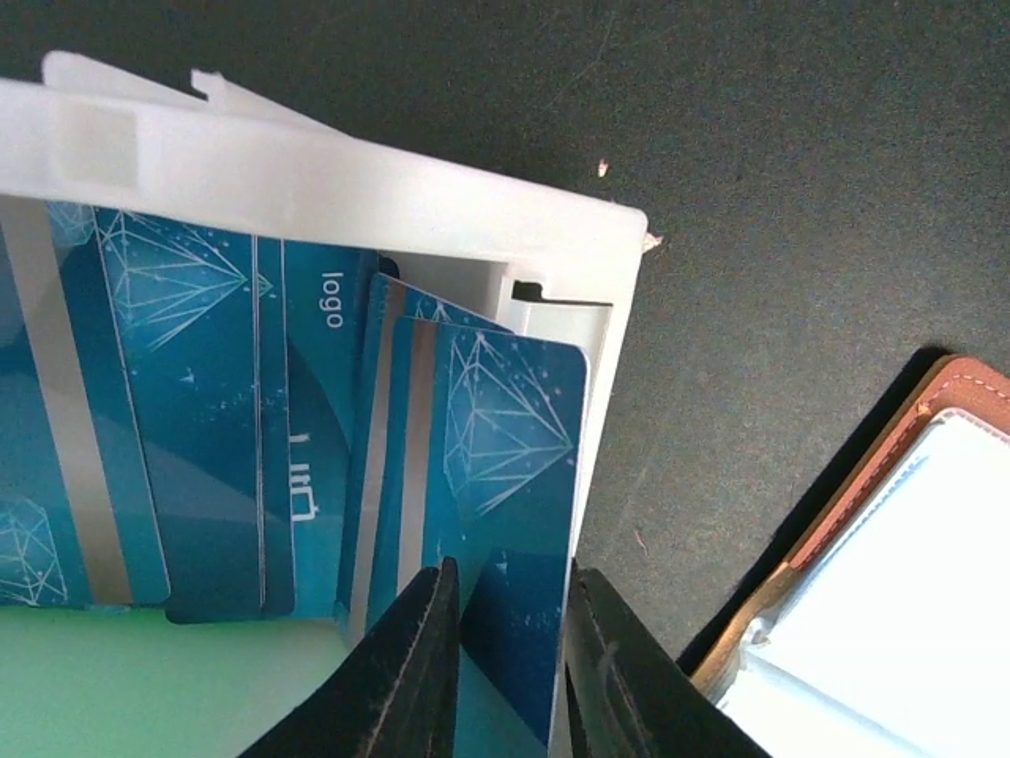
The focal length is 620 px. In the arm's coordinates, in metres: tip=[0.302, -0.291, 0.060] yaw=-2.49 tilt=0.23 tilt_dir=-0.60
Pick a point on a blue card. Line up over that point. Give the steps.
Blue card: at (180, 277)
Going straight down, the gripper lands at: (509, 598)
Gap right in the image ≈ -0.062 m
Gap up in the image ≈ 0.047 m
Image right, in the arm's axes = (cos(yaw), sin(yaw)) = (cos(-2.49), sin(-2.49)) = (-0.795, -0.606)
Image up, in the arm's axes = (-sin(yaw), cos(yaw)) = (0.606, -0.795)
Move = gap right × image right + gap up × image up = -0.062 × (-0.795, -0.606) + 0.047 × (0.606, -0.795) = (0.078, 0.000) m
Target = tip + move = (0.302, -0.291) + (0.078, 0.000) = (0.380, -0.291) m
Length of the move = √(0.078² + 0.000²) = 0.078 m
Already lined up (within 0.02 m)? 0.078 ≥ 0.02, so no
